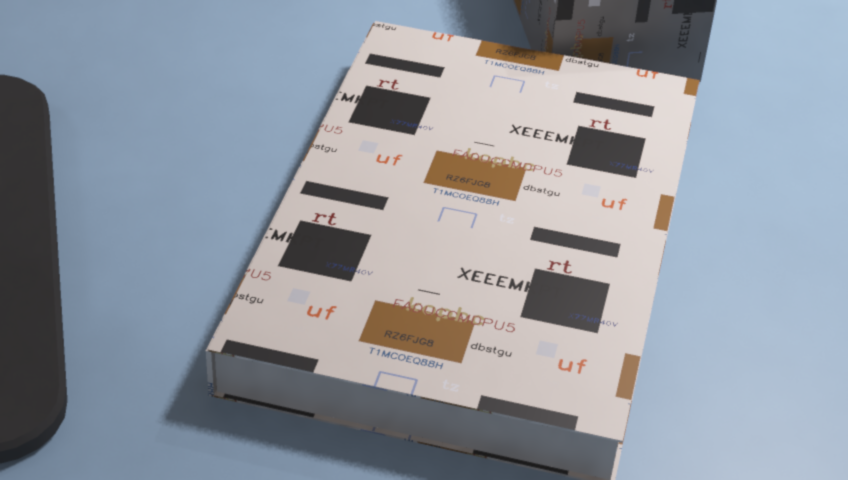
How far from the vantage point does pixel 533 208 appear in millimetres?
612

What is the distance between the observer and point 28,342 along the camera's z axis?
1.853 ft

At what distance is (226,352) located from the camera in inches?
21.49

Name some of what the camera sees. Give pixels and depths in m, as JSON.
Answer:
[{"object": "book", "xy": [467, 253], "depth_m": 0.590}]

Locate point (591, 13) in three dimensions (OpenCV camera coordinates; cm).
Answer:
(7.3, -9.9, 68.5)

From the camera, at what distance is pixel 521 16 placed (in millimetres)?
749

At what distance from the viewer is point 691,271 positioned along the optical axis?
2.048 ft

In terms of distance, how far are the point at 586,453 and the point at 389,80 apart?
20.8cm

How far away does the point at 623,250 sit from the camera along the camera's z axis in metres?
0.595

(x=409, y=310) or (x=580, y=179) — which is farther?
(x=580, y=179)

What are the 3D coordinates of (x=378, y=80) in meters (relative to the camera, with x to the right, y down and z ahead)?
(-0.019, -0.068, 0.670)

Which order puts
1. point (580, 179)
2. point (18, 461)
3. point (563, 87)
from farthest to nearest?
point (563, 87)
point (580, 179)
point (18, 461)

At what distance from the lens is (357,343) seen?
0.552 m

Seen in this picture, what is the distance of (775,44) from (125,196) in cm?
31.8

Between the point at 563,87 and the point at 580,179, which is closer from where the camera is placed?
the point at 580,179

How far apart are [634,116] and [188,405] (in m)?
0.229

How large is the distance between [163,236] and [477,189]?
127mm

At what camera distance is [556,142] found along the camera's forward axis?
2.112 ft
